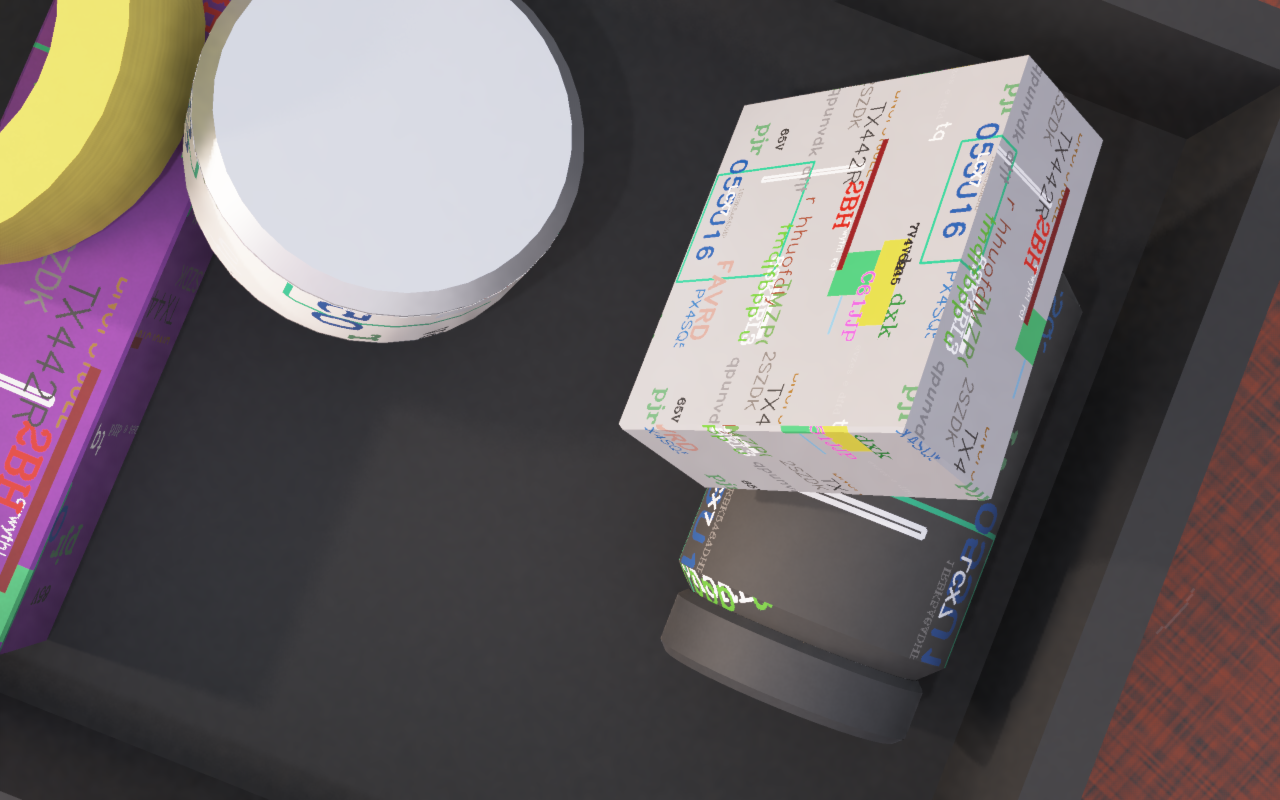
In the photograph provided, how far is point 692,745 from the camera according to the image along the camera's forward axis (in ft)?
1.407

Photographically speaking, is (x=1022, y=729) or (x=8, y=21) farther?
(x=8, y=21)

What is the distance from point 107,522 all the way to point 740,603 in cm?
16.4

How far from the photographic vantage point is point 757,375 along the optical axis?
331 millimetres

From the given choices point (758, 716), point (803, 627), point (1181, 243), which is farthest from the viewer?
point (758, 716)

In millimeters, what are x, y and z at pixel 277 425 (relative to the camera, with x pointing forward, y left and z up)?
(431, 90, -6)

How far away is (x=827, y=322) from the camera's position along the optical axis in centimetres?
32.5

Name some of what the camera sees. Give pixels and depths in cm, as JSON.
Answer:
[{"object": "box", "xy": [869, 287], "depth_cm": 32.2}]

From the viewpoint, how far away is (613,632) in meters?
0.430

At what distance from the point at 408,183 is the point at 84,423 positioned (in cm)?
9.7

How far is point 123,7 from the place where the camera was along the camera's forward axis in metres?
0.344

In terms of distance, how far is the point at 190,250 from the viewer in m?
0.412

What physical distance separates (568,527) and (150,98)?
0.470 ft

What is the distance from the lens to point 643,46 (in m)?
0.435

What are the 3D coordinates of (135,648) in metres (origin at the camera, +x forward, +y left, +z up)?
(0.429, 0.125, -0.061)

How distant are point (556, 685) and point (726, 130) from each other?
0.144 m

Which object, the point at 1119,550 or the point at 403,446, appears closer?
the point at 1119,550

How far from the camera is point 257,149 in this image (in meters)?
0.359
